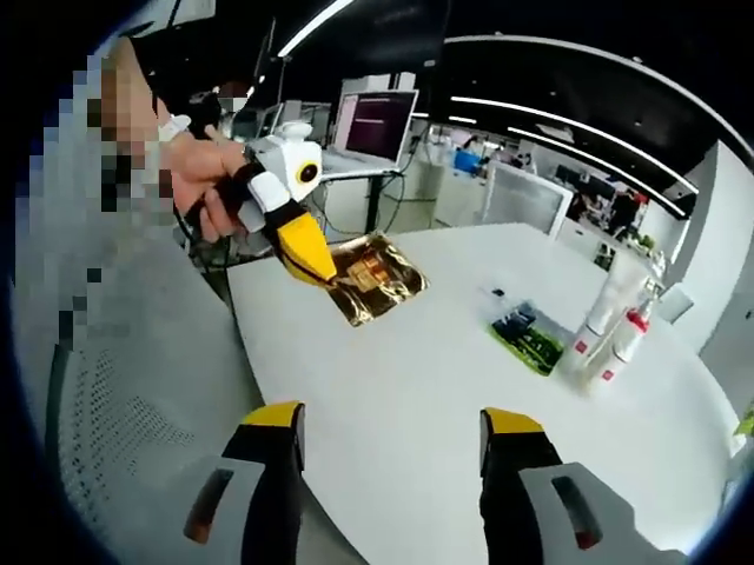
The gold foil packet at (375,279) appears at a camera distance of 16 cm.
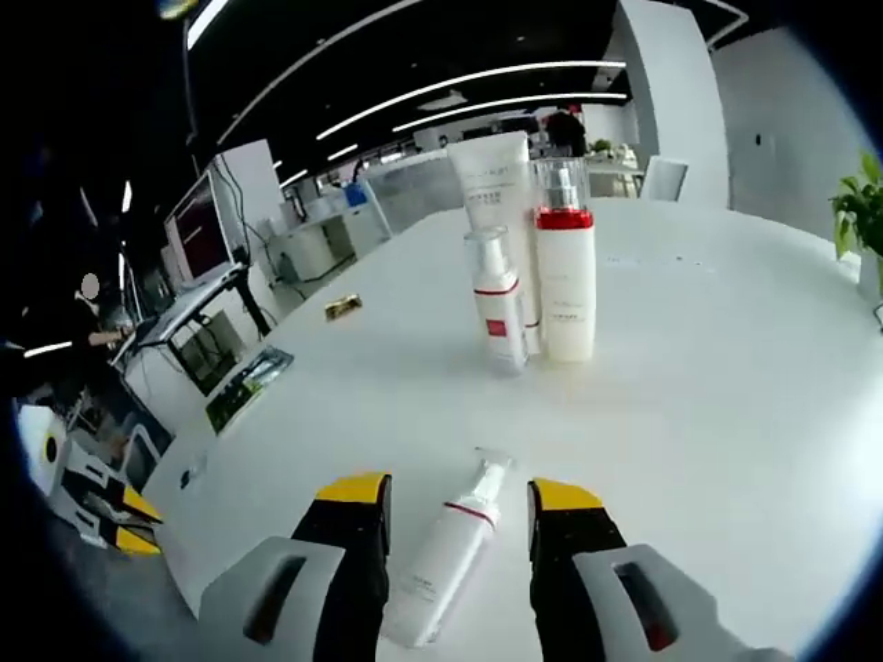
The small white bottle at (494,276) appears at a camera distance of 19 cm.
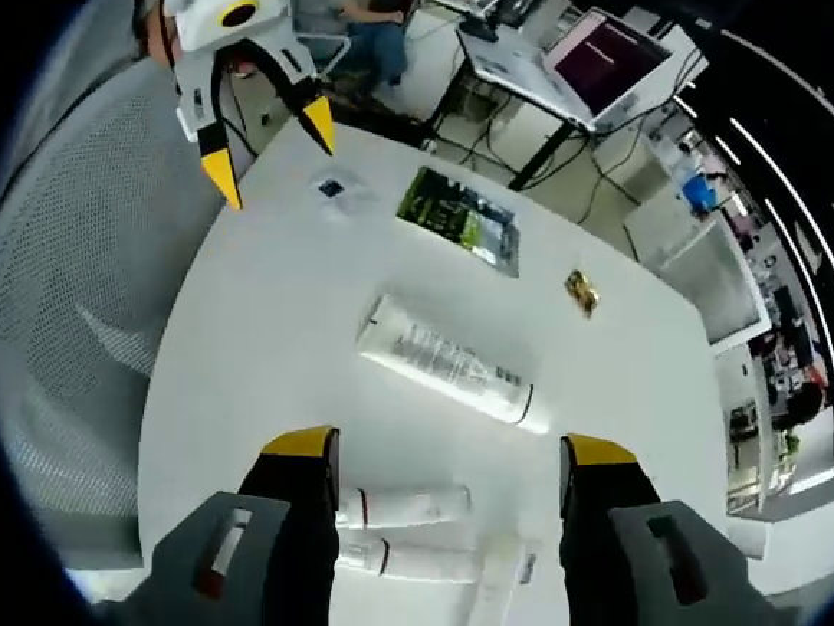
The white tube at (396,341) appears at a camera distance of 24 cm.
